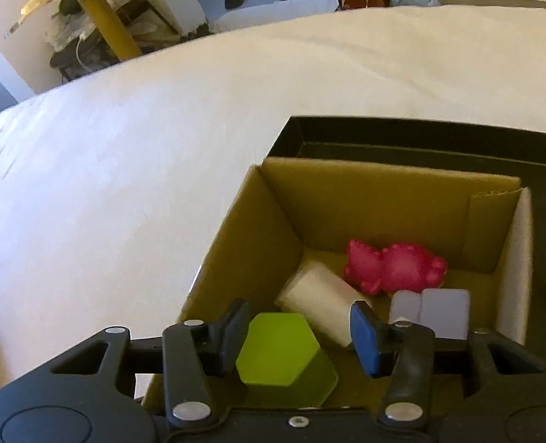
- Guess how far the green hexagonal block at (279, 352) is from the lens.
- 17.9 cm.
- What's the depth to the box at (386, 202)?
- 18.7 cm.
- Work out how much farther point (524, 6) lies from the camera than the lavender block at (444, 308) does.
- 73.2 cm.
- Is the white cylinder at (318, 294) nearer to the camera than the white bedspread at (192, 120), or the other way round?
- The white cylinder.
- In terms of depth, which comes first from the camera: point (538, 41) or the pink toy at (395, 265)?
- The pink toy at (395, 265).
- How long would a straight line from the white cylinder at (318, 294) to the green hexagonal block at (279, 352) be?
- 4.2 cm.
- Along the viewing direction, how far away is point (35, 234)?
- 45.4 cm.
